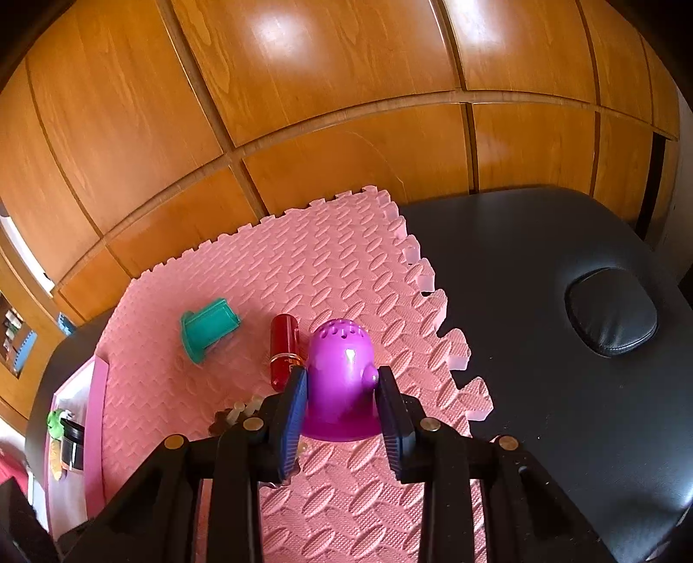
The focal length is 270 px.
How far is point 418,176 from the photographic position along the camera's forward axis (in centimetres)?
41.0

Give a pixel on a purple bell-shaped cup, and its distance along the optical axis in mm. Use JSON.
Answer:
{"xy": [341, 381], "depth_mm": 108}

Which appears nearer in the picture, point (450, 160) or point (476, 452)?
point (476, 452)

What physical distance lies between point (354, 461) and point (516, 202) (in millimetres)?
422

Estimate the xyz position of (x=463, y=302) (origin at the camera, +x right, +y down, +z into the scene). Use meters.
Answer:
(0.120, 0.001, 0.242)

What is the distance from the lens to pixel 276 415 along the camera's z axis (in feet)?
0.275

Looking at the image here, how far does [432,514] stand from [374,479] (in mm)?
120

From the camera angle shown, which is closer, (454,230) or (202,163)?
(454,230)

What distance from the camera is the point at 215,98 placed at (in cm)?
28.4

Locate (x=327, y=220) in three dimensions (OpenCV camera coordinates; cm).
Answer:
(-1.9, -11.8, 37.4)

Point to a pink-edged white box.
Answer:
[72,415]

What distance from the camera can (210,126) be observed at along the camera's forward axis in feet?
1.033

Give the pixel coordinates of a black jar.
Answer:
[72, 444]

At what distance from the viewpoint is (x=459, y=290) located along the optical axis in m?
0.254

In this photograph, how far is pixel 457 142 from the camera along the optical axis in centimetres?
36.1

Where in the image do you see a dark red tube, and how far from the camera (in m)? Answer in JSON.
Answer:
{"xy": [284, 351], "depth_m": 0.206}

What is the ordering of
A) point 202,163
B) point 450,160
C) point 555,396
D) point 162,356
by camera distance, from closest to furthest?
point 555,396
point 162,356
point 202,163
point 450,160

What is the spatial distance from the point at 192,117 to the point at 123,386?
414mm

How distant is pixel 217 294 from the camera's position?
12.97 inches

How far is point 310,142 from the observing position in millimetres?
361

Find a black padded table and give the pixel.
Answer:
(563, 389)

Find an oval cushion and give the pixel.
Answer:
[612, 310]

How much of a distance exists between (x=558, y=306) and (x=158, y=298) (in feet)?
1.858
